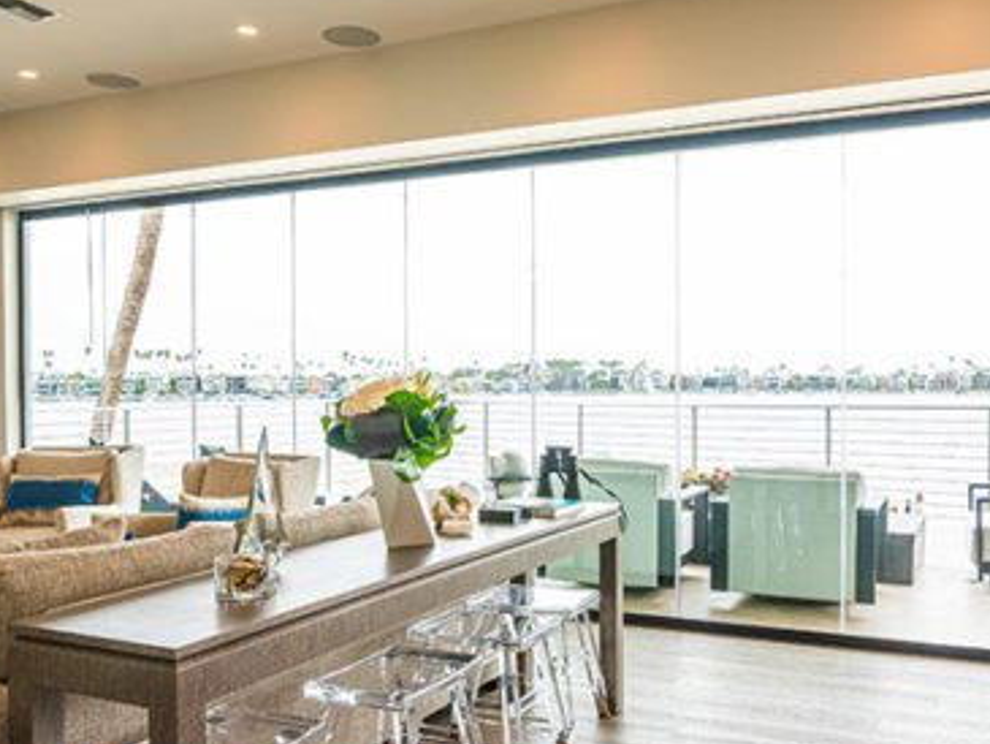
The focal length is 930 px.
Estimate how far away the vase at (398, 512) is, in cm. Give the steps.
Edge pixels: (385, 461), (408, 551)
Real span ≈ 29.0 cm
Span in the image = sqrt((408 - 385)^2 + (551 - 461)^2) = 93 px
Depth = focal length * real span / span in the image = 930 * 29.0 / 93 = 290.0 cm
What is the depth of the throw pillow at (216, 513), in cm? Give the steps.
Edge pixels: (176, 512), (247, 509)
Real span ≈ 38.6 cm
Span in the image = sqrt((247 - 176)^2 + (512 - 509)^2) = 71 px
Depth = focal length * real span / span in the image = 930 * 38.6 / 71 = 505.6 cm
